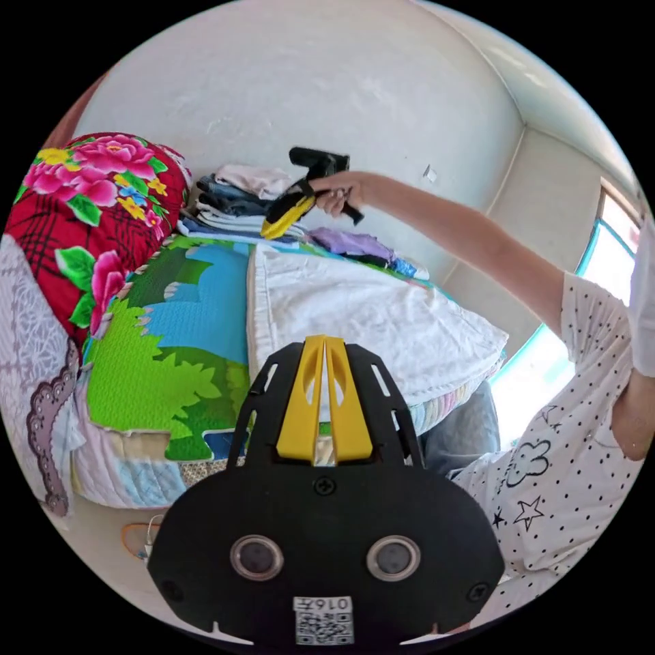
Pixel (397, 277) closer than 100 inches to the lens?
Yes
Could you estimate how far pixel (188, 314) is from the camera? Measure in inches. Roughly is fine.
11
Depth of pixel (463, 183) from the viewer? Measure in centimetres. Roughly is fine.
126
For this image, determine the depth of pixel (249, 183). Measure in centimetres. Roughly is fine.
52
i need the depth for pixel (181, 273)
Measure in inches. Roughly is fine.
14
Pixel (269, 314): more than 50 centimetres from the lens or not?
No
